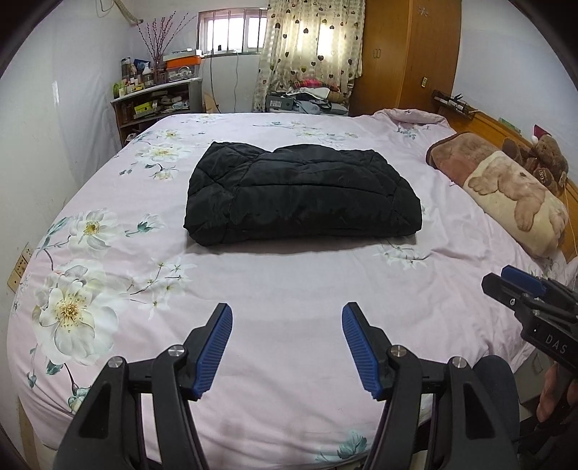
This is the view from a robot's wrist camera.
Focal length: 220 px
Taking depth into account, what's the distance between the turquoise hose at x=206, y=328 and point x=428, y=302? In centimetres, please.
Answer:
I can't tell, because I don't see any turquoise hose.
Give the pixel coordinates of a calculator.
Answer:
I don't see the calculator anywhere in the frame.
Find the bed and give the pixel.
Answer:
x=289, y=289
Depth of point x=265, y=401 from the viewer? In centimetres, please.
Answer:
21.8cm from the camera.
